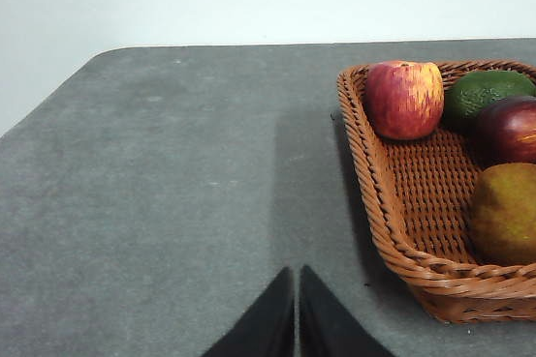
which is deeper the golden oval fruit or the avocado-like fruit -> In terms of distance to the camera, between the golden oval fruit and the avocado-like fruit the larger belongs to the avocado-like fruit.
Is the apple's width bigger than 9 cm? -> nope
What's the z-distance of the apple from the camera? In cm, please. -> Looking through the camera, the apple is about 37.0 cm away.
